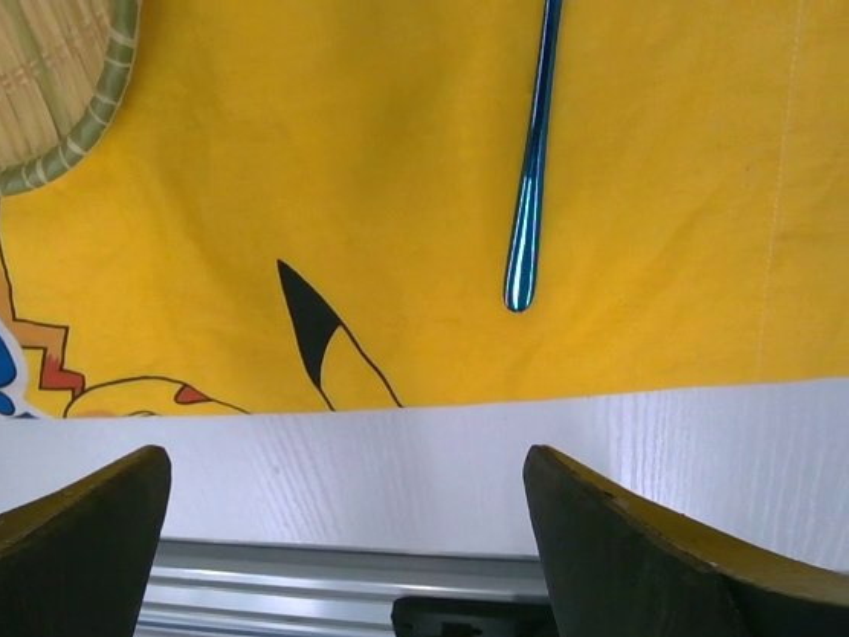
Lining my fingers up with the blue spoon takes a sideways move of 0.063 meters right.
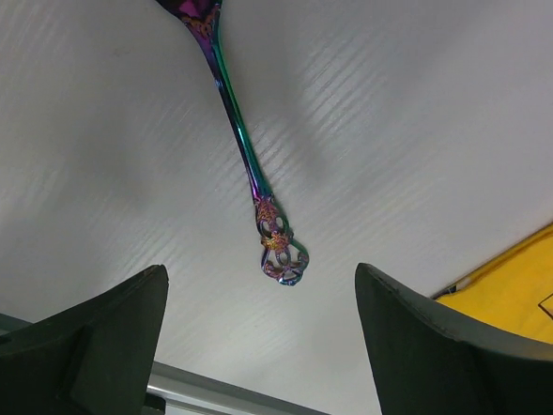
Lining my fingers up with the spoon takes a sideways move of 0.020 meters left.
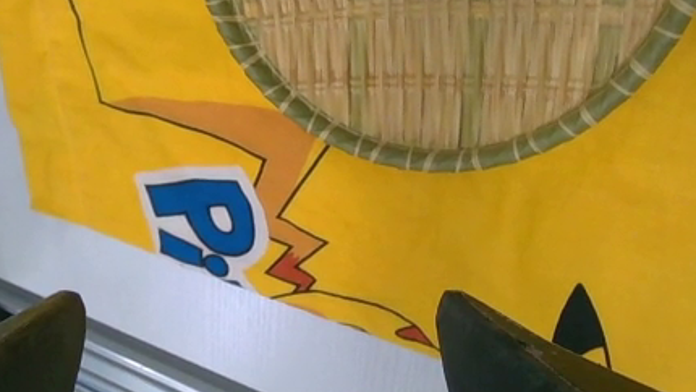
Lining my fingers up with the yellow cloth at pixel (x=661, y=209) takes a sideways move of 0.153 meters right.
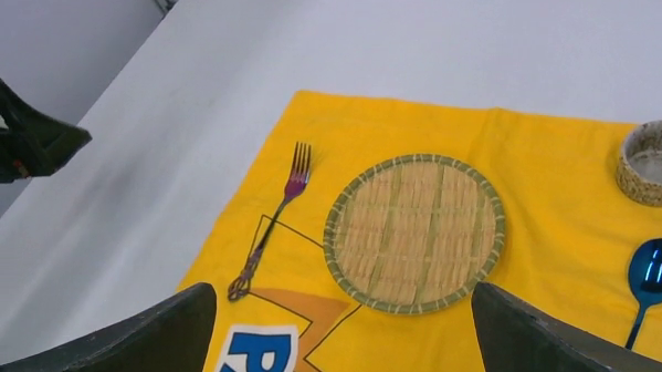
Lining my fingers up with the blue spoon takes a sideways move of 0.246 meters right.
